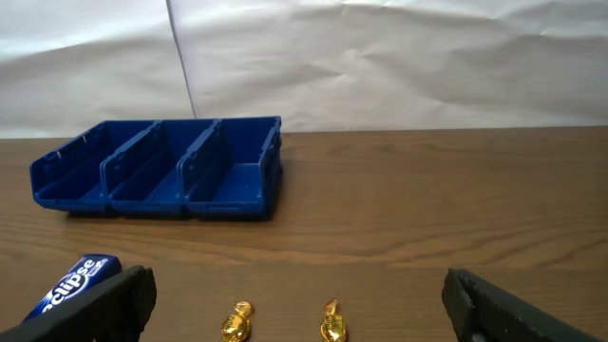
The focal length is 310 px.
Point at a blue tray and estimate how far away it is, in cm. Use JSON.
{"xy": [163, 166], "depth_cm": 48.1}
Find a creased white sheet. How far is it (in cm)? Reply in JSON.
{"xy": [91, 70], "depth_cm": 58.9}
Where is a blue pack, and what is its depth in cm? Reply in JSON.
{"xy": [96, 267], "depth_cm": 30.0}
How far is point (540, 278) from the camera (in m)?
0.287
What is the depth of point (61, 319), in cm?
6.4
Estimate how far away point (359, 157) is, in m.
0.512
